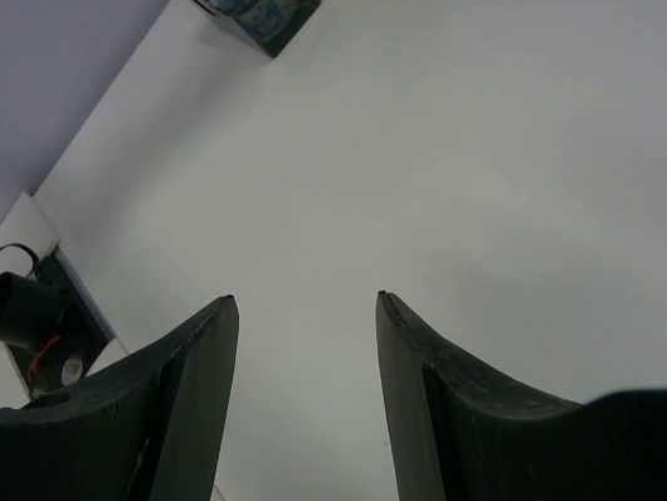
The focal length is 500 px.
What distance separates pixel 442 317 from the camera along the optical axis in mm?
275

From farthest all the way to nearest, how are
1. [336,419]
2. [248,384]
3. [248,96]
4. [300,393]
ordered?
[248,96], [248,384], [300,393], [336,419]

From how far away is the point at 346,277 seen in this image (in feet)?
1.057

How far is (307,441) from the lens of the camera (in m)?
0.289

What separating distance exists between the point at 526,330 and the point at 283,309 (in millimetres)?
159

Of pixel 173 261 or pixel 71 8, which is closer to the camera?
pixel 173 261

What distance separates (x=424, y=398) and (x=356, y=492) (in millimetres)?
209

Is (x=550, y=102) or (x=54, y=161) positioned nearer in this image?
(x=550, y=102)

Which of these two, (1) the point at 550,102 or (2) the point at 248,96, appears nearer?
(1) the point at 550,102

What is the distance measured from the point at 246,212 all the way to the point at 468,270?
198 millimetres

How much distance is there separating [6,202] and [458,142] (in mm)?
666

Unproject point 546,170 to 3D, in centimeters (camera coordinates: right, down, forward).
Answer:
(11.8, -4.4, 27.6)

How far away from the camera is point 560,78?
0.295 metres

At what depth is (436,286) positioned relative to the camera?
285 millimetres

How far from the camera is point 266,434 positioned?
0.307 metres

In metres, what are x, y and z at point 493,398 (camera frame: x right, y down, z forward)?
(0.024, 0.022, 0.074)

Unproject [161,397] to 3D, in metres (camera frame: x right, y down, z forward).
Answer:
(-0.028, 0.024, 0.081)

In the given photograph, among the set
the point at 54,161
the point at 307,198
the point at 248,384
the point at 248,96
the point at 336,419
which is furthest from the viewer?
the point at 54,161

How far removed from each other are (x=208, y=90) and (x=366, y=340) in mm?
353

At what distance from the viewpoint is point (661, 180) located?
0.793ft

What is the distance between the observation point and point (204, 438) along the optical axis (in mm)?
107

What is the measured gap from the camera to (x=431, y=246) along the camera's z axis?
0.297m

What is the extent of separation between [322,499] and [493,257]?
0.527ft
